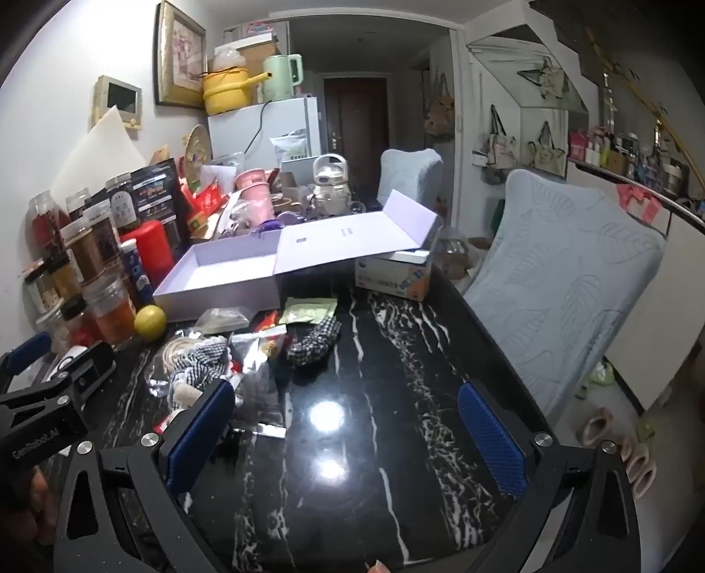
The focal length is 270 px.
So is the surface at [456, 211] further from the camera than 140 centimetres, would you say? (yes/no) yes
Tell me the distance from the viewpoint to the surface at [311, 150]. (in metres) Close to 1.075 metres.
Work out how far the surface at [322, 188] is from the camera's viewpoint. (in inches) 26.5 inches.
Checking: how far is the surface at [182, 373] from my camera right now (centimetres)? About 22.4 centimetres from the camera.
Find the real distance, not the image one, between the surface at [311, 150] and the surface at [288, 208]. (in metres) I'd say 0.535 metres.
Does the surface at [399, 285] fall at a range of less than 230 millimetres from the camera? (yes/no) no
